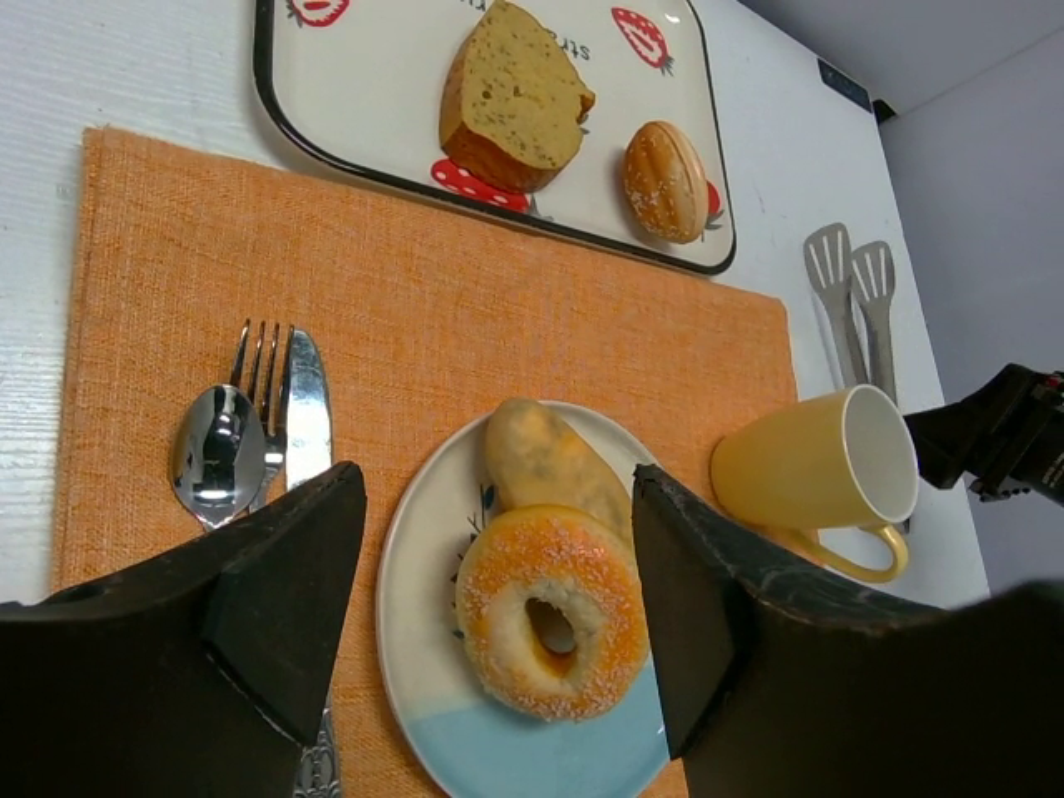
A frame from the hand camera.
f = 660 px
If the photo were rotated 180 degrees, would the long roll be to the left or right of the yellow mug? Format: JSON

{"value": "right"}

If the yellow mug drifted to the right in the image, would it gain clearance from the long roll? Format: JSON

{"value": "yes"}

